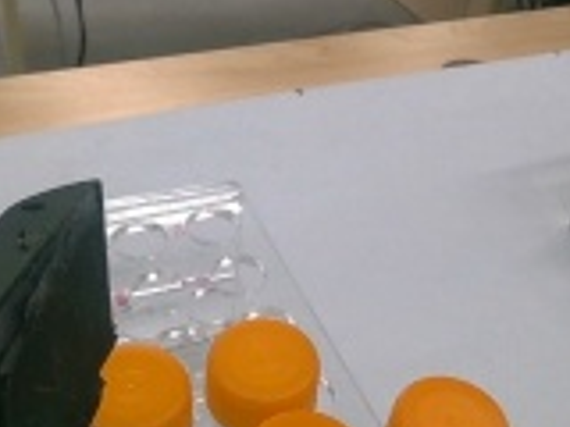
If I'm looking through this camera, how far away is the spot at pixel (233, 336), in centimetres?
14.4 centimetres
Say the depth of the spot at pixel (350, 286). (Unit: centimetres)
33.5 centimetres
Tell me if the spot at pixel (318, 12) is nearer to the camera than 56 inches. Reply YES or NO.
NO
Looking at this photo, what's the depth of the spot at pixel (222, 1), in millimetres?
2194 millimetres
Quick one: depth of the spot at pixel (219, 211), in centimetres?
25.6 centimetres
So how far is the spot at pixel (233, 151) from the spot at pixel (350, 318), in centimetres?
12.9 centimetres
